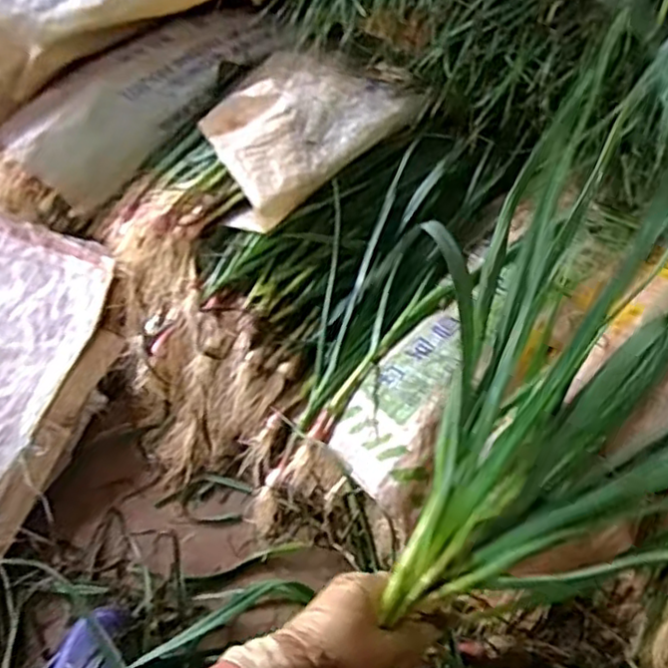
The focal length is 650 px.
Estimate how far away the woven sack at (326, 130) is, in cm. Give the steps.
Edge pixels: (228, 226), (405, 88)
Real size ≈ 28.8 cm
Apparent size = √((405 − 228)² + (226 − 88)²) = 224 px
Distance = focal length × real size / apparent size = 650 × 28.8 / 224 = 83.6 cm
